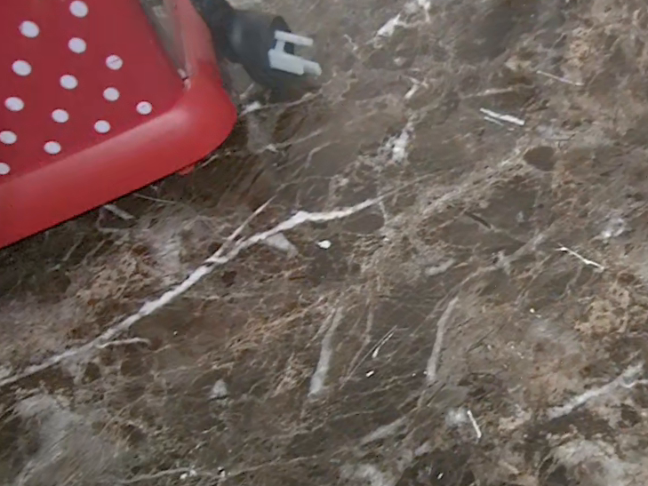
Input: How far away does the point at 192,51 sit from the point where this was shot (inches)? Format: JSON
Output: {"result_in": 14.4}
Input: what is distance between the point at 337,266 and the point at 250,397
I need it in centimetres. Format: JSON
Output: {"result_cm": 7.3}
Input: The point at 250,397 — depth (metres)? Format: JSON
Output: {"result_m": 0.286}
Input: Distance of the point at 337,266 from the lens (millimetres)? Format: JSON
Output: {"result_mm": 310}
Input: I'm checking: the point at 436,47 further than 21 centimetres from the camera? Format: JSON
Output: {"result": true}
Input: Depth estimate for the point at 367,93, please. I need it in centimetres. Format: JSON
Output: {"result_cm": 36.6}
